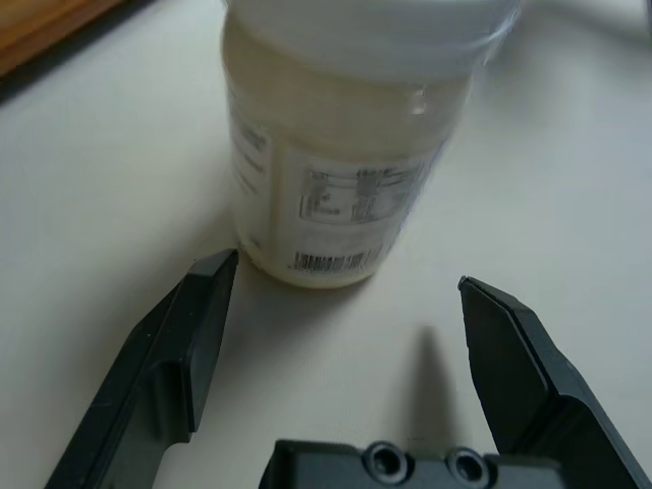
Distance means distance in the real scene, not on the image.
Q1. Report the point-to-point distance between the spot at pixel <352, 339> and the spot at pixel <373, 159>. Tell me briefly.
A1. Approximately 63mm.

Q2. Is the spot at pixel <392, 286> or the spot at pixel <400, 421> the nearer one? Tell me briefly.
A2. The spot at pixel <400, 421> is nearer.

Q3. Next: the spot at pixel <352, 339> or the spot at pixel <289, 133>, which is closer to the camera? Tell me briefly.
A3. Closer: the spot at pixel <289, 133>

